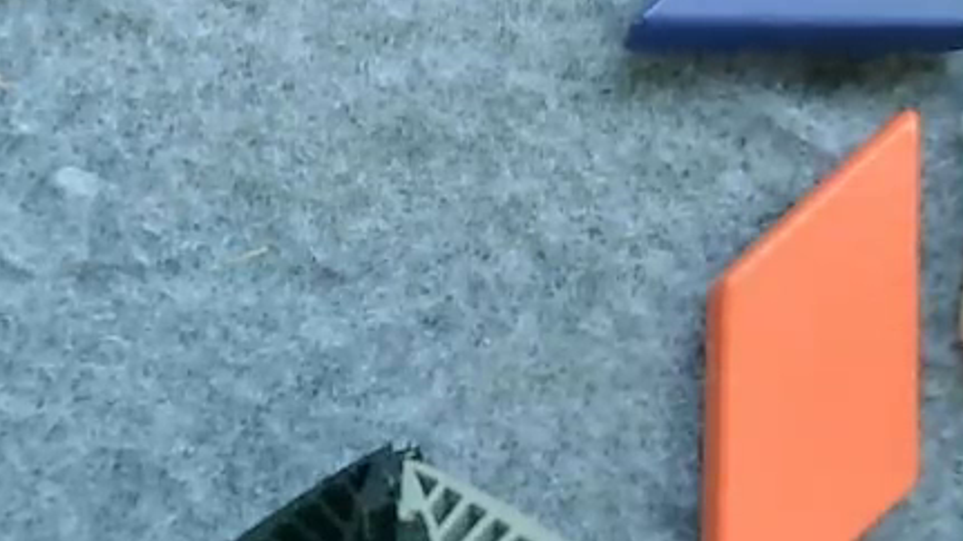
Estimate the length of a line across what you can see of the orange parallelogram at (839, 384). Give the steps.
Physical size ≈ 2.6 cm
Edge pixels: (707, 382), (919, 386)
Size in pixels = √((919 - 707)² + (386 - 382)²) = 212 px
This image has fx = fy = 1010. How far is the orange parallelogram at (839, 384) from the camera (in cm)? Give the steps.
Depth = focal length × physical size / size in pixels = 1010 × 2.6 / 212 = 12.4 cm
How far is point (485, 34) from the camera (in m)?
0.139
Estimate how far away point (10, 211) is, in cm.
13.7
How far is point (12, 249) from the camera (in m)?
0.136
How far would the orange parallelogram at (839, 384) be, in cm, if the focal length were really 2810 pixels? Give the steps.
Depth = focal length × physical size / size in pixels = 2810 × 2.6 / 212 = 34.5 cm
